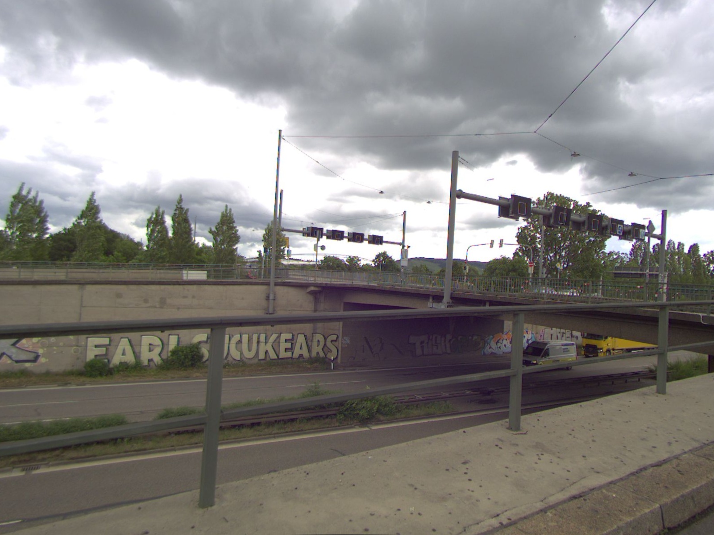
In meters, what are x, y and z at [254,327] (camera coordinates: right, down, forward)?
(-8.13, 4.54, 34.56)

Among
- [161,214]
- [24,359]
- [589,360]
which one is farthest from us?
[589,360]

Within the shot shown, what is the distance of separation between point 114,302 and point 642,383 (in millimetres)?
39407

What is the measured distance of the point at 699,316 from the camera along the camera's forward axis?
49.6 ft

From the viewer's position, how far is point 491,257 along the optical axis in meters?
75.2

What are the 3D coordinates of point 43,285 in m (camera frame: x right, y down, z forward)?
(-19.89, 1.09, 27.43)

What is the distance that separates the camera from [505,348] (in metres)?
50.9

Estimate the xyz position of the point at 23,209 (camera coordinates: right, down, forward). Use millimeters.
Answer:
(-27180, -4526, 35259)

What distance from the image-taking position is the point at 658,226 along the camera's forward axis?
1527 inches

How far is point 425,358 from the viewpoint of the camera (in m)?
41.2

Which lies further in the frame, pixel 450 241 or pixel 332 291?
pixel 332 291

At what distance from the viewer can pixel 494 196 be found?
2730 cm

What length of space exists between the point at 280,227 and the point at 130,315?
26136 millimetres

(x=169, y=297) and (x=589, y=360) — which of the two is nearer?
(x=169, y=297)

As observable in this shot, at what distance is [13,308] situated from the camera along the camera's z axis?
2661cm

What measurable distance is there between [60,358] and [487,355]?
37048mm

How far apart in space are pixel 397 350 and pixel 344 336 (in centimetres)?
627

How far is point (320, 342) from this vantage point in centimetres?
3758

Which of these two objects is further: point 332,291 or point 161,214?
point 161,214

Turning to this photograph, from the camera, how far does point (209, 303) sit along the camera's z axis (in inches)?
1289

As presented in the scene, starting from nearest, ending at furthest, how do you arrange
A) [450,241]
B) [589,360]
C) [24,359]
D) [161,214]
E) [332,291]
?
[450,241] < [24,359] < [332,291] < [161,214] < [589,360]

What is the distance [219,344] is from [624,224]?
110ft

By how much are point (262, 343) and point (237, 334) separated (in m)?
2.23
